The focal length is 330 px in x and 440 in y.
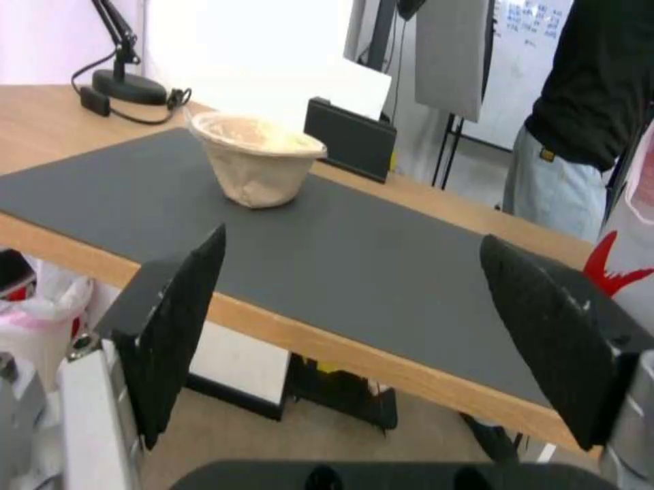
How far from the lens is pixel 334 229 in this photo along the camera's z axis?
1.488ft

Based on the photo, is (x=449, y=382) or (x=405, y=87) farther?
(x=405, y=87)

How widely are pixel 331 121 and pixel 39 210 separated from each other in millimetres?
533

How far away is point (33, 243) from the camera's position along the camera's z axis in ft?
0.913

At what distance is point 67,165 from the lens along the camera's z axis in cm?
36.5

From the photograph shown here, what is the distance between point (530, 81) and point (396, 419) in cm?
227.4

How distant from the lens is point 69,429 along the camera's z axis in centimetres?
6.1

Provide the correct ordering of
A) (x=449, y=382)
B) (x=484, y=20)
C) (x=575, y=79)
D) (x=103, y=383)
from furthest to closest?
(x=484, y=20), (x=575, y=79), (x=449, y=382), (x=103, y=383)

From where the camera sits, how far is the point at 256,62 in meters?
0.856

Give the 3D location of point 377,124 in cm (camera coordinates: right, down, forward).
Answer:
(11.0, -19.7, 71.2)

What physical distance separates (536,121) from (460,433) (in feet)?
3.364

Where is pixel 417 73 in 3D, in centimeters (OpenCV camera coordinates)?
(58.1, -82.7, 209.8)

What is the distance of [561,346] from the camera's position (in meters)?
0.088

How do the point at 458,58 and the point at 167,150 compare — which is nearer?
the point at 167,150

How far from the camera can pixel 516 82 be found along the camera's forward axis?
255.2cm

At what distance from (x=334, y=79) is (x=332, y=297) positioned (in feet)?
1.819

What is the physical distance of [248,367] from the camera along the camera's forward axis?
46.72 inches

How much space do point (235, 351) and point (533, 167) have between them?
1261mm

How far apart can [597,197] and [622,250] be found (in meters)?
1.010

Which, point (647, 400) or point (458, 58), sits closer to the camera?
point (647, 400)

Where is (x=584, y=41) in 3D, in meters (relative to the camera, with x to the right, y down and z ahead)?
(0.905, -0.543, 1.149)

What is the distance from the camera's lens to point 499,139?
2.742m

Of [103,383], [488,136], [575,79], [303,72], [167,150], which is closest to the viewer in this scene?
[103,383]
